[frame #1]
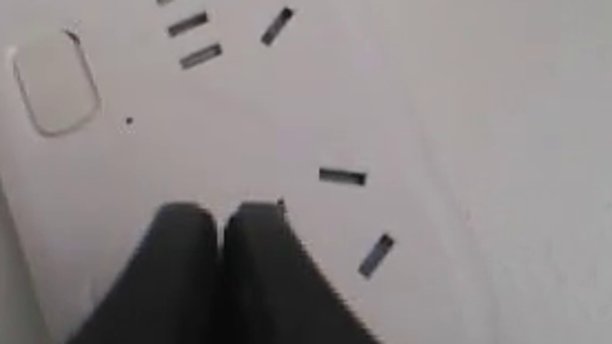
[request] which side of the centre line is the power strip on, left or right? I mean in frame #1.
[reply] Left.
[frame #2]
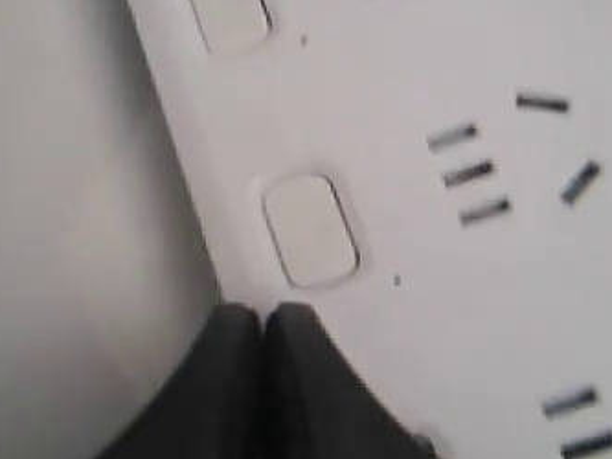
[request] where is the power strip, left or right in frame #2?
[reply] Right.
